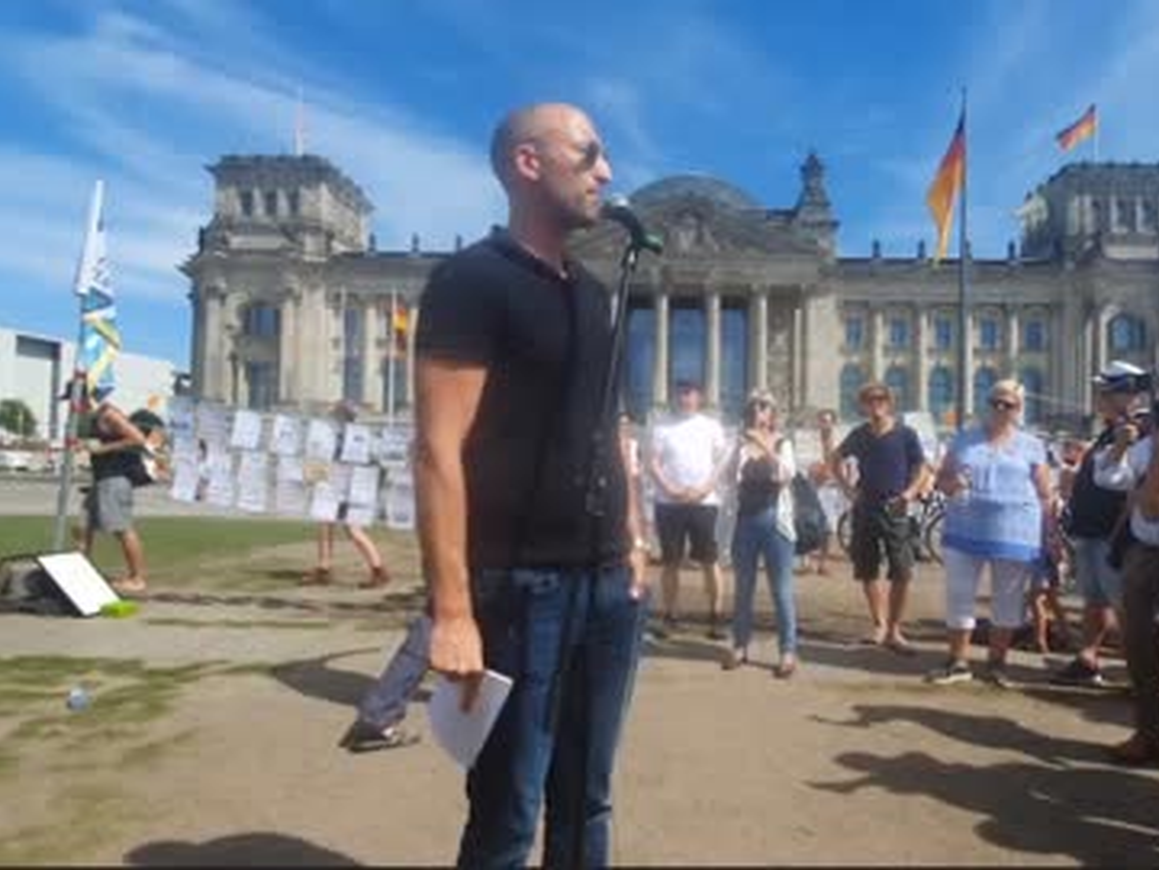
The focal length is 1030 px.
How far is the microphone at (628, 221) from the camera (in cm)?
221.0
